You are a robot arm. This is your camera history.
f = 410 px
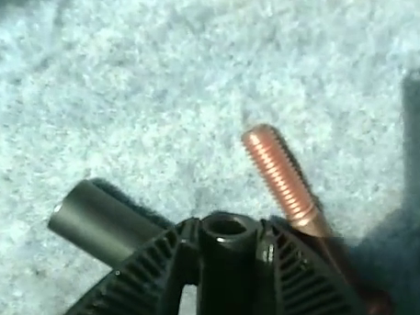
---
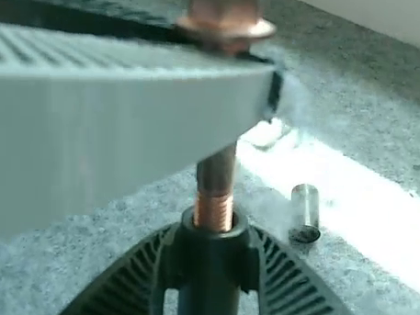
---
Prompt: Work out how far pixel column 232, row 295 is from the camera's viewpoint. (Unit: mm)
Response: 117 mm

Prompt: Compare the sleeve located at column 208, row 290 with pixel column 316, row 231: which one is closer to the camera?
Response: the sleeve located at column 208, row 290

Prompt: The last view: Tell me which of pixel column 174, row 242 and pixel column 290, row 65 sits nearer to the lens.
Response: pixel column 174, row 242

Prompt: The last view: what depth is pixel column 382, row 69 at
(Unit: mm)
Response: 394 mm

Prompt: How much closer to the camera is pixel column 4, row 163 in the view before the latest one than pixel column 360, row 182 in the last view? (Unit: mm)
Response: 168 mm

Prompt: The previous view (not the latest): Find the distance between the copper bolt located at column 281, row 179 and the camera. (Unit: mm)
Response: 104 mm

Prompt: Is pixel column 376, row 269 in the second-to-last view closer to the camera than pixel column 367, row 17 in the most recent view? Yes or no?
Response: yes

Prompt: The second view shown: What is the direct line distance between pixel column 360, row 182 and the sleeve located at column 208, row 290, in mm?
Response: 202 mm

